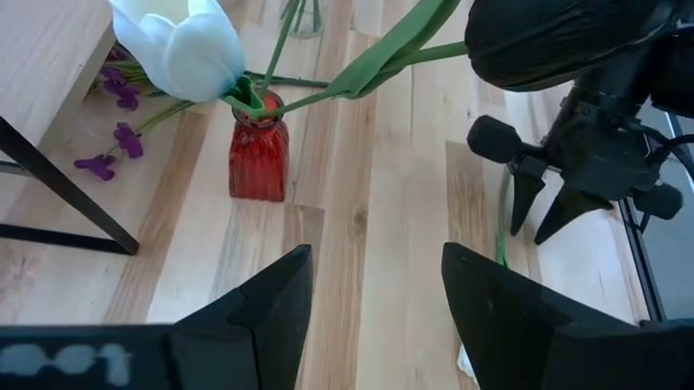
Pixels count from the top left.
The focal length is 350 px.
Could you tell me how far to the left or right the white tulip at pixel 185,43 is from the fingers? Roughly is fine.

The side offset from the fingertips to the white tulip at pixel 185,43 works out to 0.06 m to the left.

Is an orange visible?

No.

